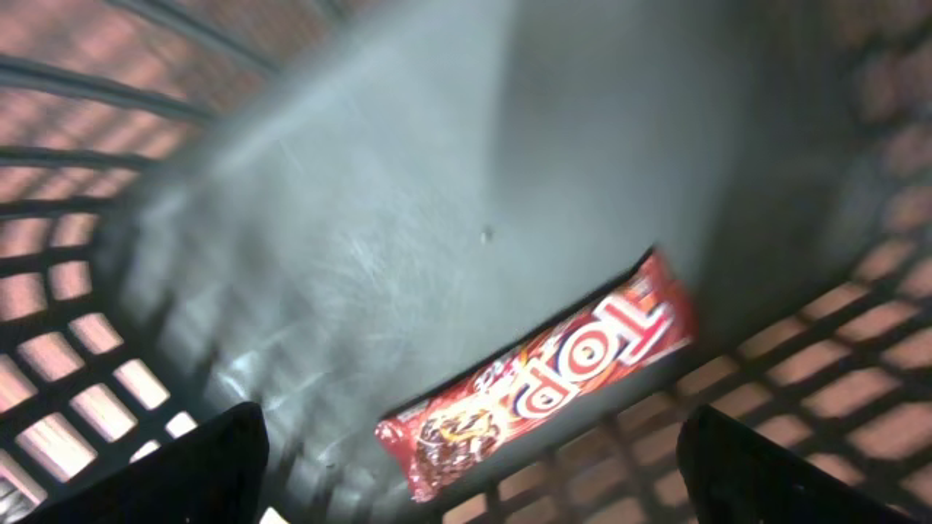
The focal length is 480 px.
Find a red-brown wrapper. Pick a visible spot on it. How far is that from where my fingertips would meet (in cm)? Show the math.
Where the fingertips would meet: at (464, 430), depth: about 9.5 cm
Red-brown wrapper: at (626, 326), depth: about 23.2 cm
Ahead = object depth - fingertip depth = 23.2 - 9.5 = 13.7 cm
Right of the fingertips: about 7.8 cm
Down from the fingertips: about -0.2 cm
Distance = sqrt(ahead^2 + right^2 + down^2) = sqrt(13.7^2 + 7.8^2 + (-0.2)^2) = 15.8 cm
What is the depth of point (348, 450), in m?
0.268
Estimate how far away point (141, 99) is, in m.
0.163
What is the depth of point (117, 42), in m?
0.132
